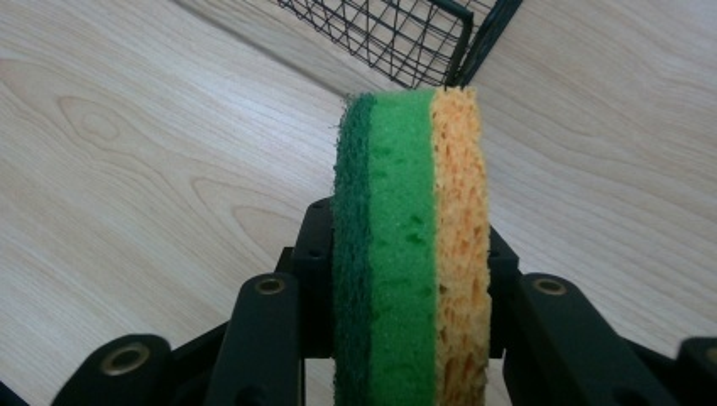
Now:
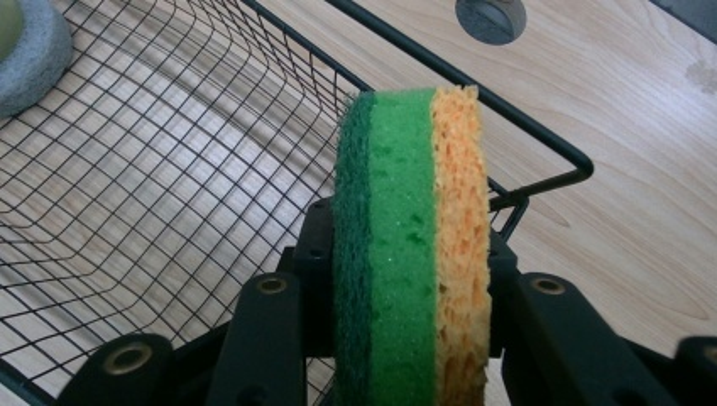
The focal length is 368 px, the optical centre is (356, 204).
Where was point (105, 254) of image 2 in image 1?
out of view
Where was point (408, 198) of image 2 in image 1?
moved
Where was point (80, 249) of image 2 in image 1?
out of view
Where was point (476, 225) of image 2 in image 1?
moved
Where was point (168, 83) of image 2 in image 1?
out of view
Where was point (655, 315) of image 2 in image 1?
out of view
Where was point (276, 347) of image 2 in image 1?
on the gripper
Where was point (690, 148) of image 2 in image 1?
out of view
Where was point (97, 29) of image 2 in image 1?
out of view
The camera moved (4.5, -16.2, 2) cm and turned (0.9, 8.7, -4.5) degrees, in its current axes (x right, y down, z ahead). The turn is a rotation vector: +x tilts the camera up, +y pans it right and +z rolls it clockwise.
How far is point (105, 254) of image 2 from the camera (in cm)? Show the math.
Same point in image 1: out of view, so can't triangulate
Depth ≈ 18.7 cm
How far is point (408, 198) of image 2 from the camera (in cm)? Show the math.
Same point in image 1: it moved, so can't triangulate
Depth ≈ 6.8 cm
